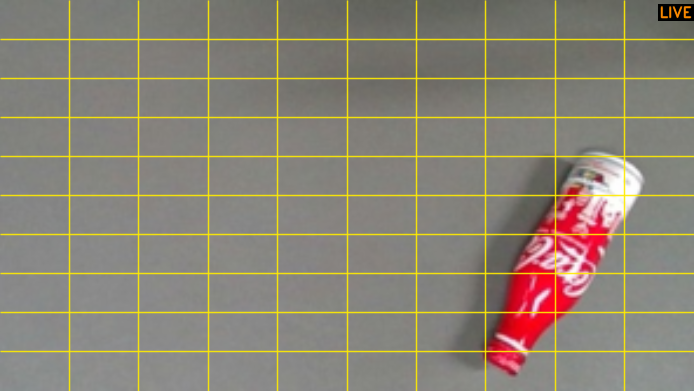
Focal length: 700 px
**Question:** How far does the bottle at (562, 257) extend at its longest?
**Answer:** I'd say 0.193 m.

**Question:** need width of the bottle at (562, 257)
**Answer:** Just about 0.054 m.

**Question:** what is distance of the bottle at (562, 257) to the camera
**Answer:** Somewhere near 0.524 m.

